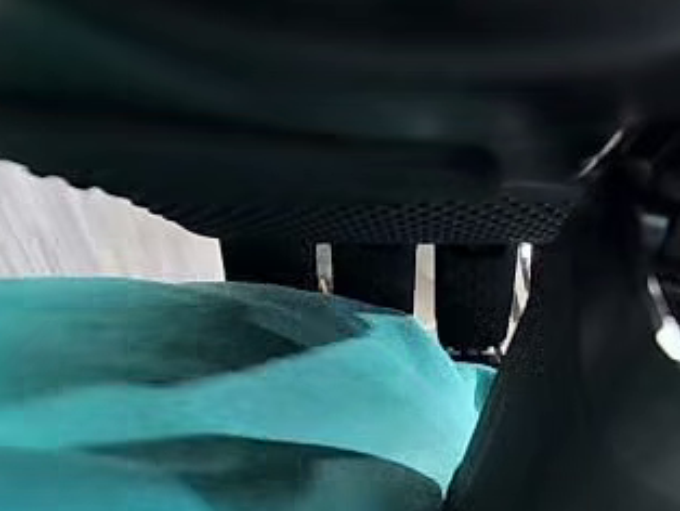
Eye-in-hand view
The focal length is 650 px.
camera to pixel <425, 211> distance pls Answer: 88 millimetres
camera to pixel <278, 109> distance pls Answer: 66 millimetres
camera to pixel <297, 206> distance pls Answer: 88 millimetres
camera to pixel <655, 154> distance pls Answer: 64 millimetres
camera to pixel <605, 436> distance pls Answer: 68 millimetres
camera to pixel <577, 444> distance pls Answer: 71 millimetres
